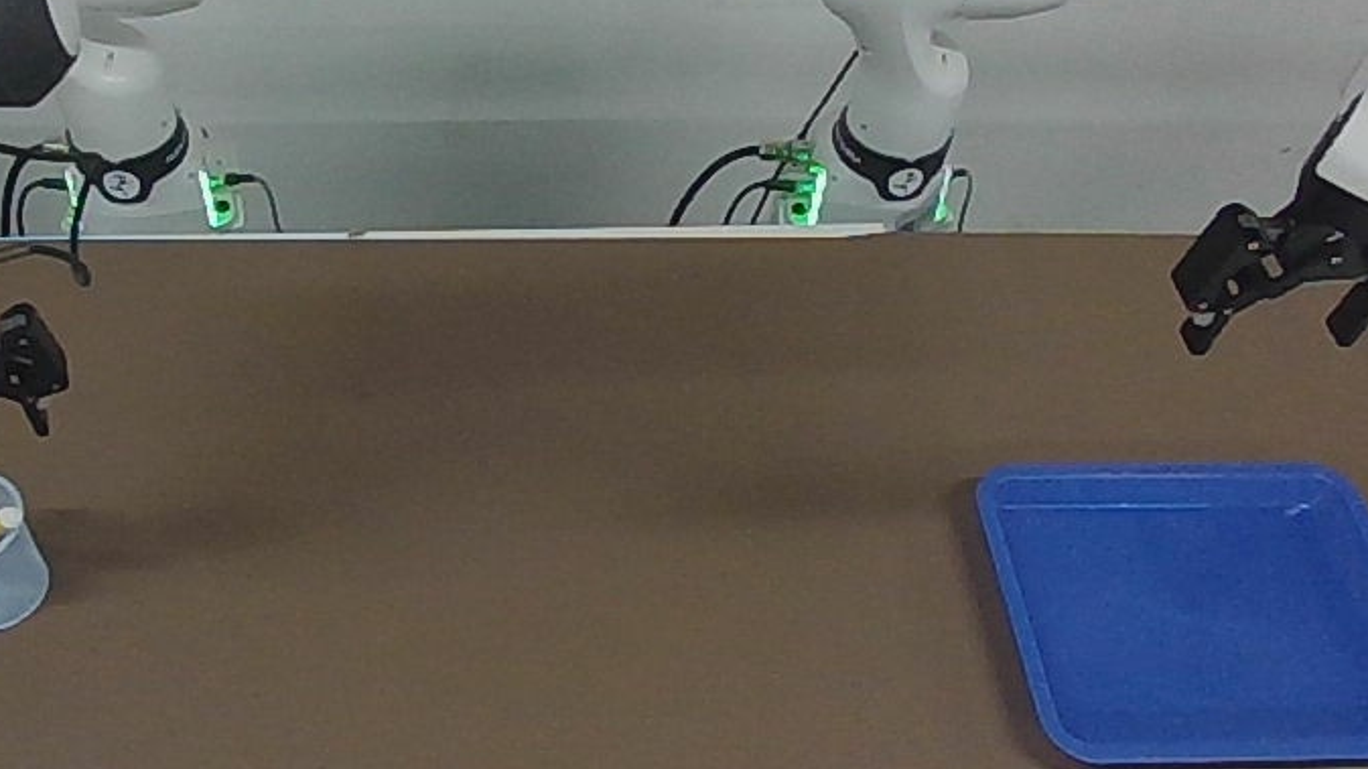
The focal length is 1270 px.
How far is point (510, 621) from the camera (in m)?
0.993
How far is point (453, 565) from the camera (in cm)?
102.5
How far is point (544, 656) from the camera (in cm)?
98.0
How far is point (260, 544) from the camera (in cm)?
103.7
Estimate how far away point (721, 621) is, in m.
0.997
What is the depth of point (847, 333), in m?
1.178
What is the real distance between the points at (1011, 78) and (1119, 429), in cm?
97.2
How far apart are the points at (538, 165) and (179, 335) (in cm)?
97.0
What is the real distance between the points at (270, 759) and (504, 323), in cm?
46.1
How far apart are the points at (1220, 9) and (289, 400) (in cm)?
150.1
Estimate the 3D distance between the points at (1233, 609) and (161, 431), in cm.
90.0
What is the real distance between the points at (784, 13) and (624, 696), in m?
1.193
